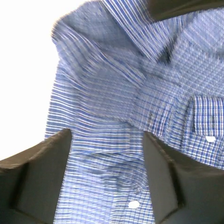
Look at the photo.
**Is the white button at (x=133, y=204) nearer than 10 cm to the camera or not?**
No.

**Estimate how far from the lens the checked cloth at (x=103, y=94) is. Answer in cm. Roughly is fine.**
23

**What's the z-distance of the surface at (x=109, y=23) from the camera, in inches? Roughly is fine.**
9

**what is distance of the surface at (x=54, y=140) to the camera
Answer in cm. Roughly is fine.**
11

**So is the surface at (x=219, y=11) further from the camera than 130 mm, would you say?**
Yes.

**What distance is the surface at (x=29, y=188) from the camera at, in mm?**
75

